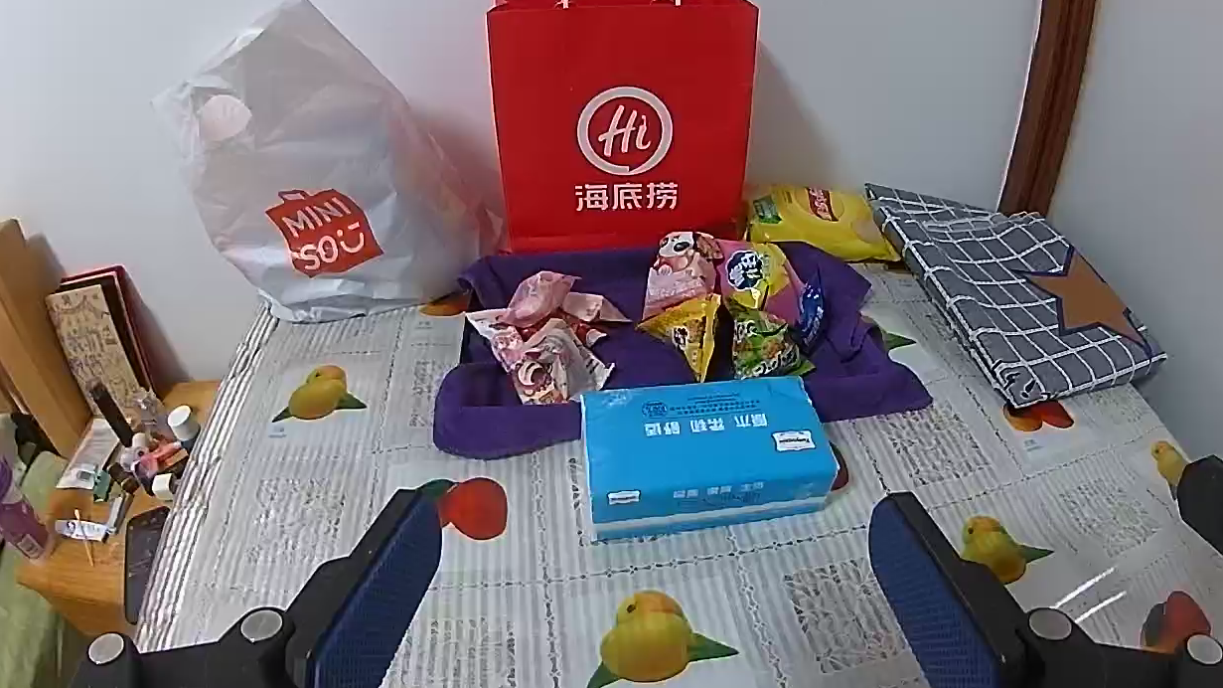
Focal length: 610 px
Judging by the image, how wide do you think the blue tissue pack located at (674, 457) is?
1. 9.4 cm
2. 17.0 cm
Answer: 1
Can you tell how far the yellow packet located at (685, 327) is from the camera?
1. 227.6 cm
2. 104.8 cm
3. 48.2 cm
4. 22.2 cm
Answer: 3
Give me a length estimate for the blue tissue pack located at (674, 457).
1. 10.9 cm
2. 7.7 cm
3. 21.5 cm
4. 15.3 cm
Answer: 4
How far is the blue tissue pack located at (674, 457) located from the purple cloth located at (480, 422)?
1. 14.5 cm
2. 7.9 cm
3. 26.7 cm
4. 4.3 cm
Answer: 1
Please compare the blue tissue pack located at (674, 457) and the red paper bag located at (624, 93) and say which is nearer to the camera.
1. the blue tissue pack
2. the red paper bag
Answer: 1
